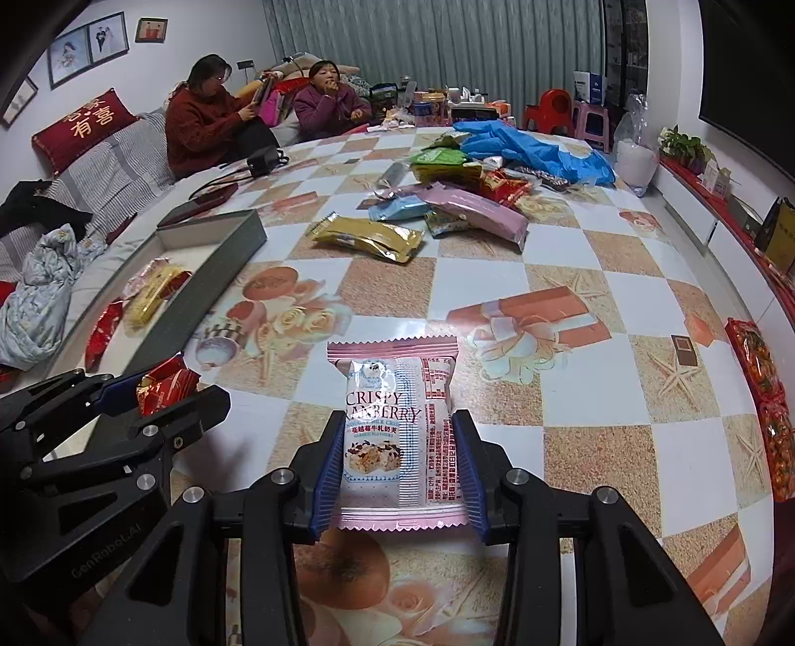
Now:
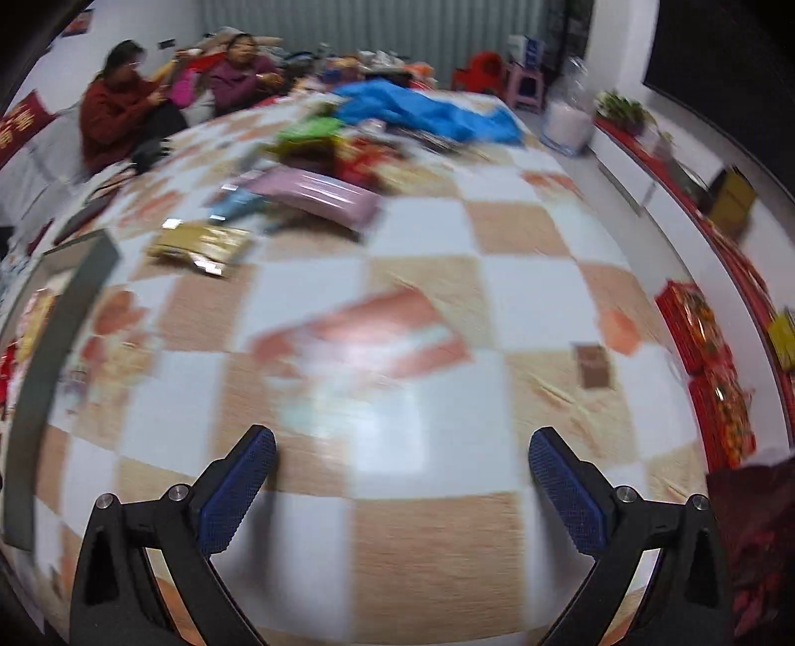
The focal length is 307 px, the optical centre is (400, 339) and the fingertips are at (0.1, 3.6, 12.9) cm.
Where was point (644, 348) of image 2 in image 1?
[717, 344]
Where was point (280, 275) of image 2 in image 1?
[457, 267]
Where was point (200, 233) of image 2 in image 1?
[372, 226]
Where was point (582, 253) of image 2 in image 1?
[669, 275]
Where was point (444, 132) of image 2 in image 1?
[557, 173]
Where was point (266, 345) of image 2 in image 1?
[458, 315]
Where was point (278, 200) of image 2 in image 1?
[446, 210]
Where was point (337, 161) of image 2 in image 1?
[484, 187]
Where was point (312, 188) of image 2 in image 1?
[477, 205]
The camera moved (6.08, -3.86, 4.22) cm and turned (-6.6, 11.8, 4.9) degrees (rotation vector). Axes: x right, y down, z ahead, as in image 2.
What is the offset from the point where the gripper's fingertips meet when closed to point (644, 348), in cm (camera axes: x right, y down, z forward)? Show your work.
Match in image 1: (717, 344)
Lens distortion: too large to triangulate
Estimated depth ≈ 13.5 cm
Right of the camera ≈ 14.0 cm
Down from the camera ≈ 0.5 cm
Offset = (right, down, depth) − fingertips = (14.0, 0.5, 13.5) − (0.1, 3.6, 12.9) = (13.9, -3.1, 0.6) cm
Between the fingers? no
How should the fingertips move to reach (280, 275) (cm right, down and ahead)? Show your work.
Match in image 1: (457, 267)
Lens distortion: too large to triangulate
Estimated depth ≈ 16.2 cm
Right of the camera ≈ -6.8 cm
Down from the camera ≈ -3.7 cm
Offset = (right, down, depth) − fingertips = (-6.8, -3.7, 16.2) − (0.1, 3.6, 12.9) = (-6.9, -7.3, 3.3) cm
Between the fingers? no
